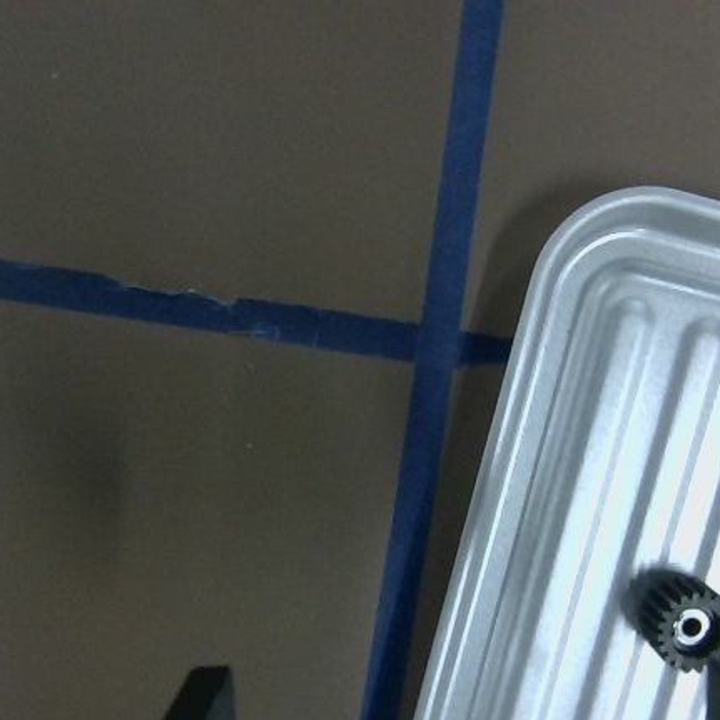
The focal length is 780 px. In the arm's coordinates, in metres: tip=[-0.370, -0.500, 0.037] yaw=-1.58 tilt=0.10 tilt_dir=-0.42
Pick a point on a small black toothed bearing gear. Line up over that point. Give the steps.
Small black toothed bearing gear: pixel (684, 618)
Spot straight below the gripper: (448, 624)
Offset right in the picture ≈ 0.058 m
Offset up in the picture ≈ 0.002 m
Picture right, in the arm's axes = (cos(yaw), sin(yaw)) = (cos(-1.58), sin(-1.58)) = (-0.009, -1.000)
Picture up, in the arm's axes = (-sin(yaw), cos(yaw)) = (1.000, -0.009)
Move = offset right × picture right + offset up × picture up = 0.058 × (-0.009, -1.000) + 0.002 × (1.000, -0.009) = (0.001, -0.058) m
New position = tip + move = (-0.370, -0.500) + (0.001, -0.058) = (-0.369, -0.558) m
Length of the move = √(0.001² + (-0.058)²) = 0.058 m
Lined up already (within 0.02 m)? 0.058 ≥ 0.02, so no
